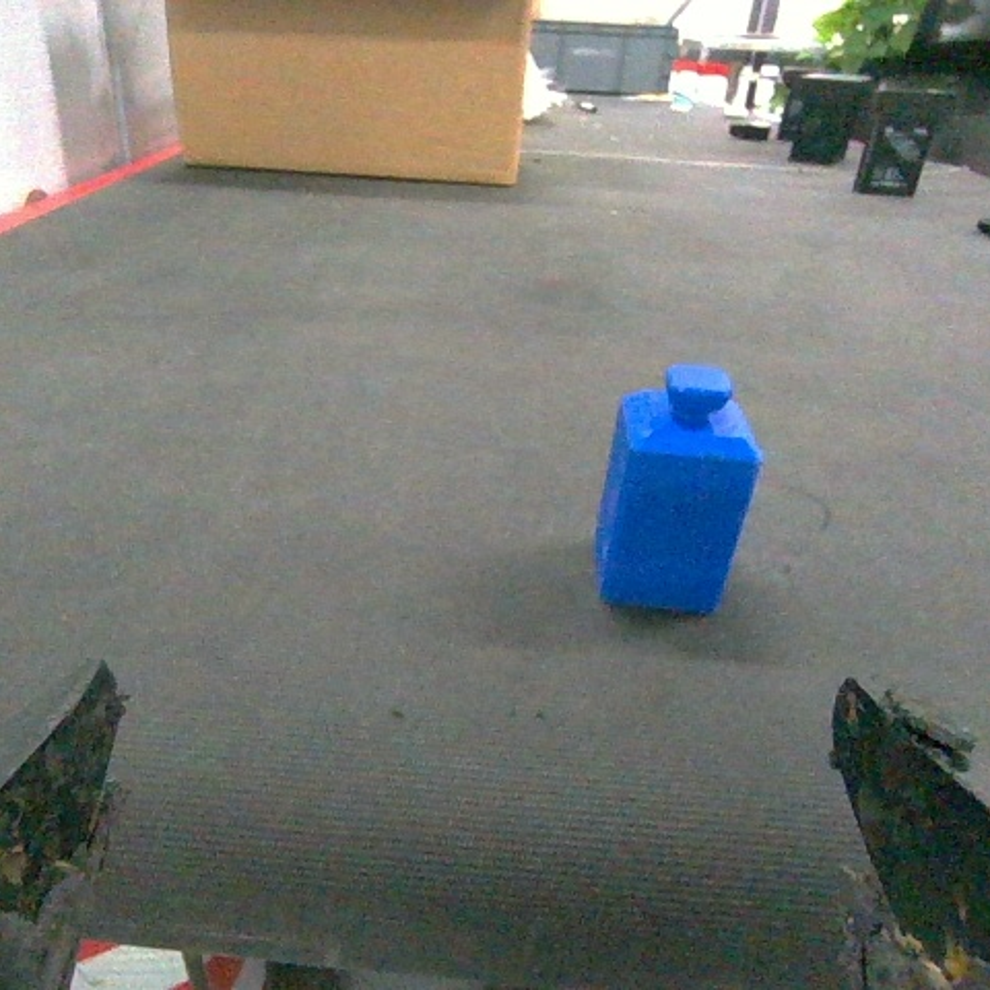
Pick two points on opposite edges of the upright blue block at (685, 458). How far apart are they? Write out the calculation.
True size ≈ 9.4 cm
Endpoints: (655, 609), (704, 366)
Apparent size = √((704 − 655)² + (609 − 366)²) = 248 px
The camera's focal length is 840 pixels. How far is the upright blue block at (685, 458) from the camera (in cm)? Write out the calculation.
Depth = focal length × true size ÷ apparent size = 840 × 9.4 ÷ 248 = 31.8 cm
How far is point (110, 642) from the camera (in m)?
0.302
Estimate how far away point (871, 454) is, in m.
0.448
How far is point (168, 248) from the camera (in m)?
0.774
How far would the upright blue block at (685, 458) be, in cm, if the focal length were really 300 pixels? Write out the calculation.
Depth = focal length × true size ÷ apparent size = 300 × 9.4 ÷ 248 = 11.4 cm
